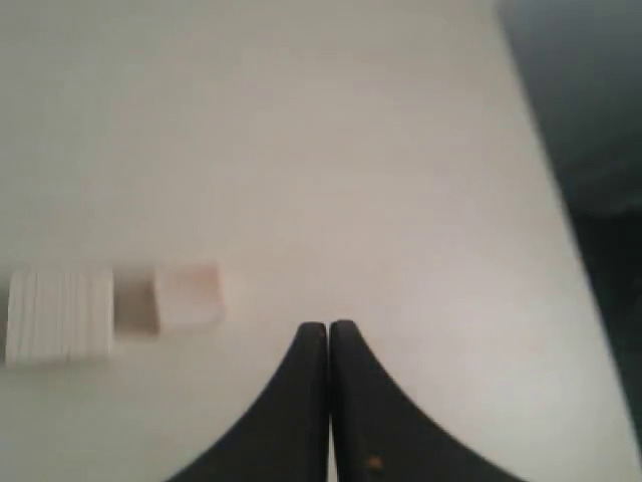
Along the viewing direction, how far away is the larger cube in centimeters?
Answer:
27.2 cm
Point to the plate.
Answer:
I can't find the plate in this picture.
